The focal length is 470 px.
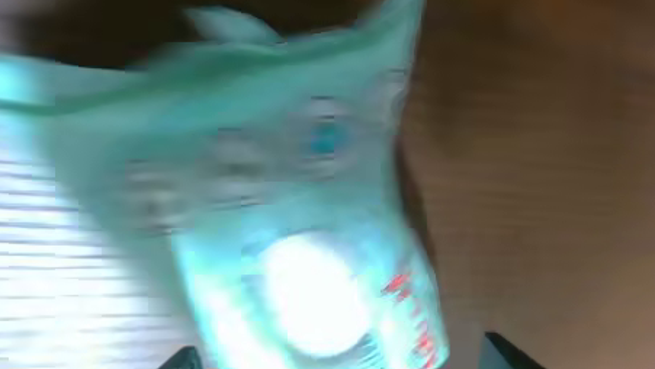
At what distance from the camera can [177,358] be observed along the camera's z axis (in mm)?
82

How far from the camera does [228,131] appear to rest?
0.292 ft

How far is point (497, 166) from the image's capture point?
0.507 feet

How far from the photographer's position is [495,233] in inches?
6.66

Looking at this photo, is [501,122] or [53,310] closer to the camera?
[53,310]

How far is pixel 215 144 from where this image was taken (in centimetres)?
9.0

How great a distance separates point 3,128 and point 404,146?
96 mm

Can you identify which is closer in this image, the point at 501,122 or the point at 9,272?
the point at 9,272

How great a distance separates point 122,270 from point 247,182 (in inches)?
1.90

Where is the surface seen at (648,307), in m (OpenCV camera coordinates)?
(0.173, 0.066, 0.248)

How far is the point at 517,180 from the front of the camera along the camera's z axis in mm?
162

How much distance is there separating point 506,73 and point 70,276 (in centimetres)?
13.0

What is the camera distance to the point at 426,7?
0.394 feet

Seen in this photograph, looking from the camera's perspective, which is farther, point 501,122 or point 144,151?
point 501,122

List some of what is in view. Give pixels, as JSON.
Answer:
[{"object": "green packet", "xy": [307, 241]}]

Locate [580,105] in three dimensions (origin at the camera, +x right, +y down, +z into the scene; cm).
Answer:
(8.4, -2.6, 15.8)

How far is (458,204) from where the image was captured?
15.5cm

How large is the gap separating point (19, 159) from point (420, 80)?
0.318 feet
